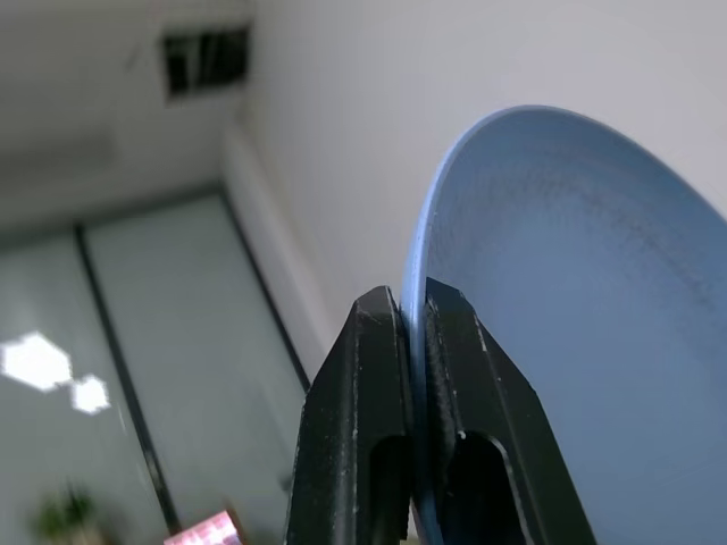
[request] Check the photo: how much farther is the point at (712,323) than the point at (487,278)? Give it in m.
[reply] around 0.041 meters
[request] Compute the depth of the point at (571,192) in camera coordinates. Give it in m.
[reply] around 0.165 meters
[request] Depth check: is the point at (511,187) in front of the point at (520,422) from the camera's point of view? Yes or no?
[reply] no
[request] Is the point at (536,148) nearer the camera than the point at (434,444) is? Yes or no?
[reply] no
